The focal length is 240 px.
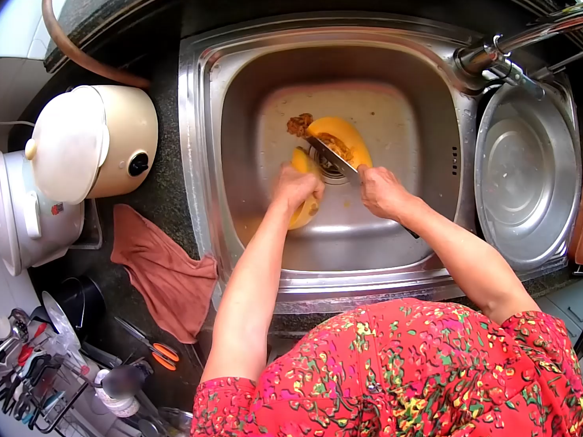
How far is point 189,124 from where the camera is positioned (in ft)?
1.024

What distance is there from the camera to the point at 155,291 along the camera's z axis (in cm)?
38.8

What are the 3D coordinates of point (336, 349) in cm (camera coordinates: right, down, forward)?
(4.1, 12.3, 20.0)

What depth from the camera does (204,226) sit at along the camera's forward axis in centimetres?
34.8

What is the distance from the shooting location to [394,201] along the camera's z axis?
31.2 cm

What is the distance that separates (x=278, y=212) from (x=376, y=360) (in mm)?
234

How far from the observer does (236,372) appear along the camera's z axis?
8.07 inches

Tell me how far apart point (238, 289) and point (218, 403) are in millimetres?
136

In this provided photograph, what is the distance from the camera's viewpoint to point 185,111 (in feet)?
1.009

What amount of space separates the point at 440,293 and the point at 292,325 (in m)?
0.253

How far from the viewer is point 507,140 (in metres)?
0.298

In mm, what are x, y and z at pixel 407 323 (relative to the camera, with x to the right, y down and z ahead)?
(110, 101, 198)

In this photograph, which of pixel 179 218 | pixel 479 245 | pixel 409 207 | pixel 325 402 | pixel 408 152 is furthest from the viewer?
pixel 408 152

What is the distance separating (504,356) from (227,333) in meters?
0.281

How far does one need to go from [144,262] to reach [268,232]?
9.91 inches

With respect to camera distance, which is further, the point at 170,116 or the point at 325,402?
the point at 170,116

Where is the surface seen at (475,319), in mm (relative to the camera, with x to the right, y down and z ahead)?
(171, 95, 164)

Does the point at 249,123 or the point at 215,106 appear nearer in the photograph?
the point at 215,106

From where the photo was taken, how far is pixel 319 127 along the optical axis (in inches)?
15.95

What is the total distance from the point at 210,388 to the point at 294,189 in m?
0.290

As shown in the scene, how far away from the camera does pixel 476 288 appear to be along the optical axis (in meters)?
0.229

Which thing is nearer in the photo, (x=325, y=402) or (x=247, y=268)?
(x=325, y=402)

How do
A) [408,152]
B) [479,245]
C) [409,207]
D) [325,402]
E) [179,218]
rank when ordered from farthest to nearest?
[408,152]
[179,218]
[409,207]
[479,245]
[325,402]
